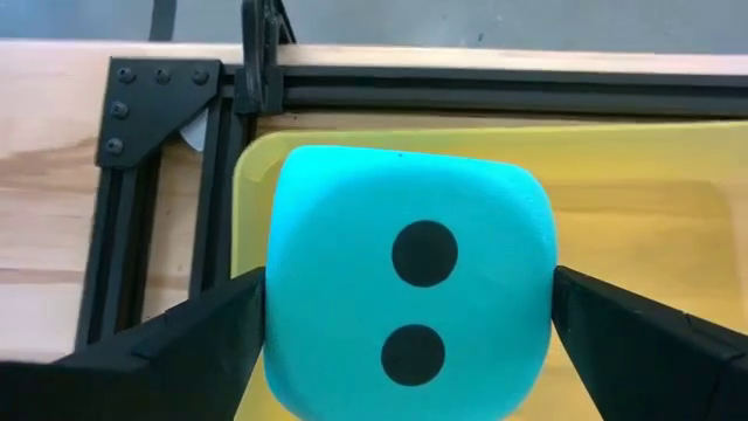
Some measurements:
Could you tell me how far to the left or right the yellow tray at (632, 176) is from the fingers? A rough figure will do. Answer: right by 13 centimetres
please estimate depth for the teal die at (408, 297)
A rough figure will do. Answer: 10 centimetres
